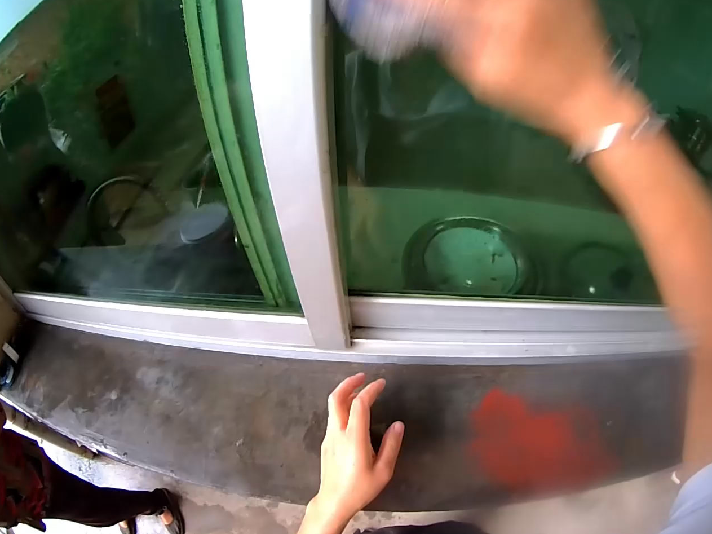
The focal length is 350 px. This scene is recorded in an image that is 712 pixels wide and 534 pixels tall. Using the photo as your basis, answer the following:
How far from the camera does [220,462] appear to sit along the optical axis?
0.370 metres

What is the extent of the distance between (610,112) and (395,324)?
0.342 meters

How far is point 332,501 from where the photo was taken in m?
0.287

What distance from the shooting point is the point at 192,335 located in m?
0.444

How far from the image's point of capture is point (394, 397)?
0.417m

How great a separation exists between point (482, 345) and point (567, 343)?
0.411 feet

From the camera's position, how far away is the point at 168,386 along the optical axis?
1.431ft

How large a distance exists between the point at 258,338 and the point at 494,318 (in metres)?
0.300

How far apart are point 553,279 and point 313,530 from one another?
2.194 feet

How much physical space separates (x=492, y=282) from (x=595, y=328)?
341 millimetres

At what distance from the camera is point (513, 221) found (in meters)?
0.873

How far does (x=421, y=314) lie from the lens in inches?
16.65

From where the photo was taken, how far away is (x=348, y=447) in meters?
0.310

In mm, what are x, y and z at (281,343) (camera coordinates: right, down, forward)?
(-95, 92, 418)

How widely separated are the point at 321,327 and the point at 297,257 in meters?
0.118

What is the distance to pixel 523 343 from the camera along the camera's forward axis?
16.11 inches

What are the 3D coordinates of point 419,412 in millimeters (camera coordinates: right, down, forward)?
(75, 180, 401)

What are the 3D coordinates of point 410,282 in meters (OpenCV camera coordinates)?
(0.117, 0.032, 0.741)
